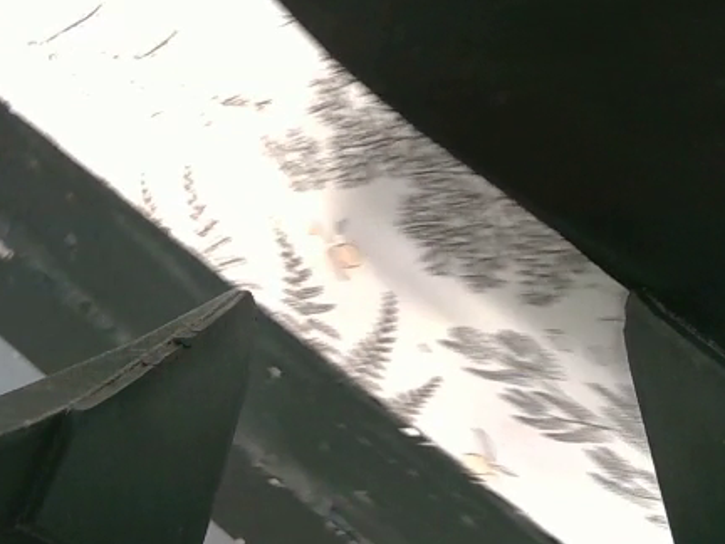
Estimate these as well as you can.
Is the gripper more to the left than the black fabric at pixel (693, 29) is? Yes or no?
Yes

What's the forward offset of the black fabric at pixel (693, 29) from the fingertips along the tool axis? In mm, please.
23

